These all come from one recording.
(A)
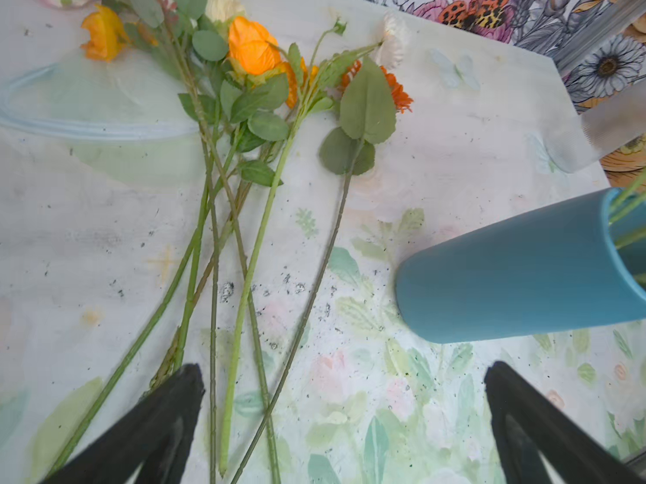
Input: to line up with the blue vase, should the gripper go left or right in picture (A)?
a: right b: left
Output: a
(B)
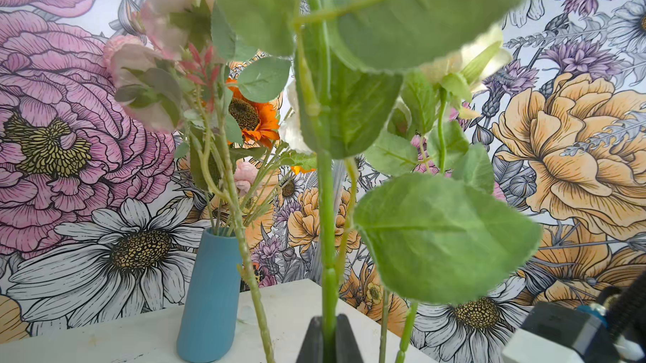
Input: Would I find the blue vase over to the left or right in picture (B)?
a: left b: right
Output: a
